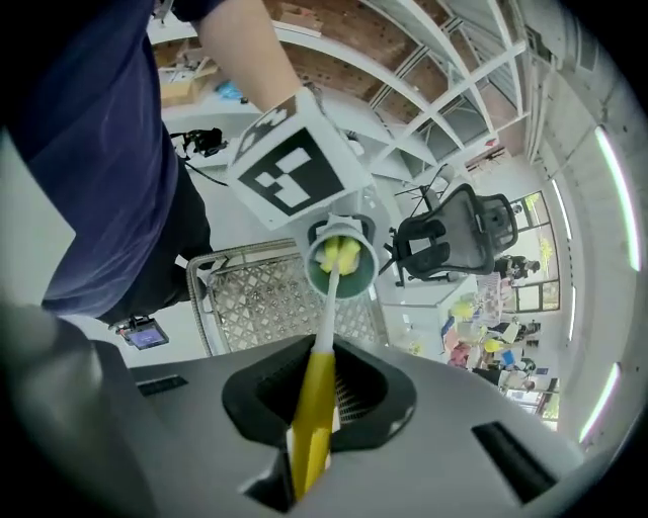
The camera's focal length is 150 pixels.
(1) Give a pixel on a yellow brush, and its distance along the optical axis in inches. It may not be in the frame, in which case answer 'NOT_FOUND'.
Solution: (316, 390), 2.6 in
(2) Give me the range from the camera to pixel (247, 156).
Solution: roughly 2.7 in
